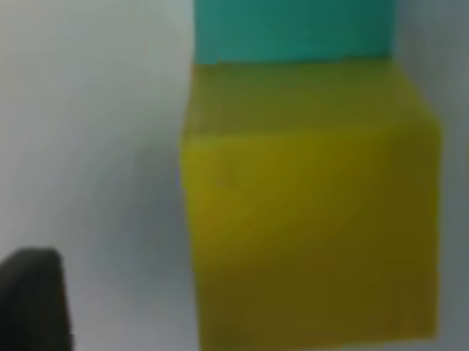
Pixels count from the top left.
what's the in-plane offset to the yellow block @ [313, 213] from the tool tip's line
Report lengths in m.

Shift it 0.000 m left and 0.004 m up.

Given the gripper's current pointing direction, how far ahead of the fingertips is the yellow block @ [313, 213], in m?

Still 0.013 m.

